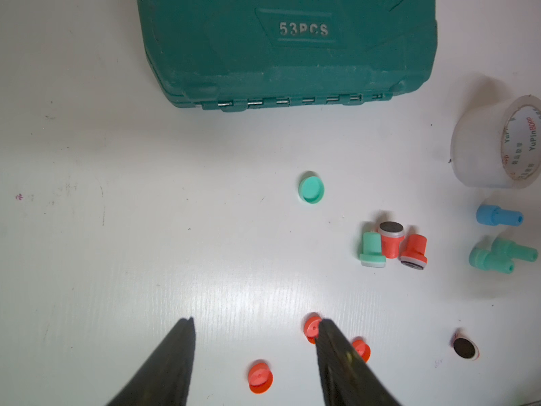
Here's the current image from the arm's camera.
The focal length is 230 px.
Question: For this image, determine the depth of the spot at pixel (443, 313).
Answer: 33.1 centimeters.

Question: is the spot at pixel (513, 134) more distant from the lens than the spot at pixel (176, 336)
Yes or no?
Answer: yes

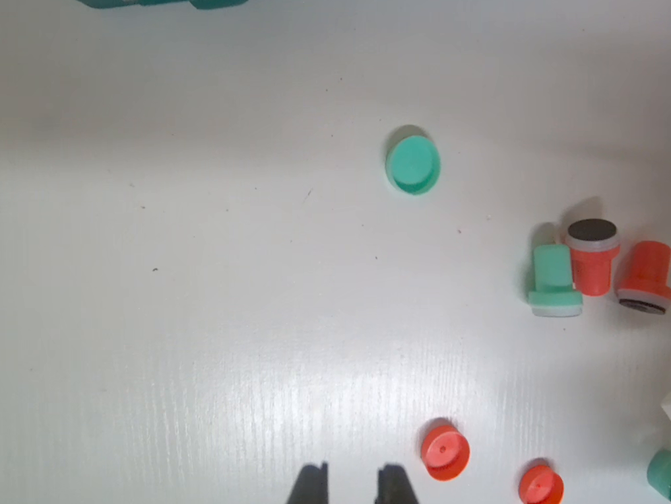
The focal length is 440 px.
Question: For this image, determine the depth of the spot at pixel (270, 316).
Answer: 21.4 centimeters.

Question: is the spot at pixel (155, 267) more distant from the lens than the spot at pixel (522, 236)
Yes or no?
Answer: no

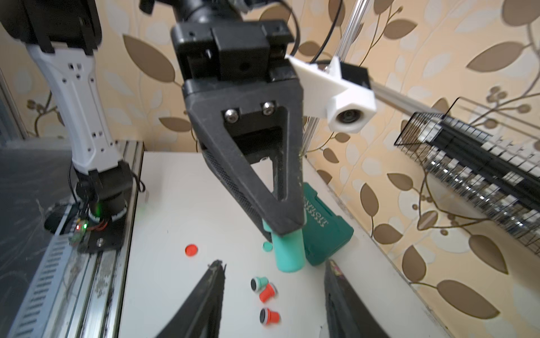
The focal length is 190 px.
Question: For this image, determine the depth of the spot at pixel (317, 12).
Answer: 73.9 centimeters.

Question: is the spot at pixel (125, 291) more distant from the lens than the spot at pixel (436, 259)
Yes or no?
Answer: no

